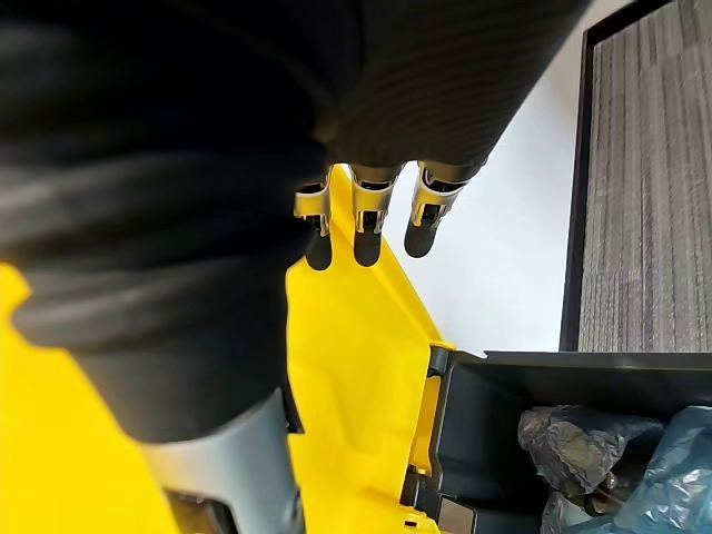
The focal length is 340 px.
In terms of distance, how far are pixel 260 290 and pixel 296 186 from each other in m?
0.02

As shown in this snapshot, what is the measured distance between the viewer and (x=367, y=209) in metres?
0.14

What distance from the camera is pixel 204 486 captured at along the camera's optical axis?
58mm

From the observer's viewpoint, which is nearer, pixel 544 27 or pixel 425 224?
pixel 544 27

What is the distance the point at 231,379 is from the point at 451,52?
0.203 feet

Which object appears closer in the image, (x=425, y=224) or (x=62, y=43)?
(x=62, y=43)

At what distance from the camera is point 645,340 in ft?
1.77

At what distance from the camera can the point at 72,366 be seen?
172 mm

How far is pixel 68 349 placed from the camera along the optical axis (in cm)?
4.9

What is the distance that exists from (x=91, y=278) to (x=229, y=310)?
0.061 ft

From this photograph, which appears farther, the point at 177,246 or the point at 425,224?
the point at 425,224

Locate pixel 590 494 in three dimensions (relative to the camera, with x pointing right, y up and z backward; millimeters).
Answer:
(205, -180, -277)

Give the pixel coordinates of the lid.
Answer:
(356, 366)

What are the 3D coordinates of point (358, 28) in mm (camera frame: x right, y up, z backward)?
(2, 33, -44)

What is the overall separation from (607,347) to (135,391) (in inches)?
28.80

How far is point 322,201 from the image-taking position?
0.404 feet

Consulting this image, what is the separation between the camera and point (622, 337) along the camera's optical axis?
57.1 centimetres

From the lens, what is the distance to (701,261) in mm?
524
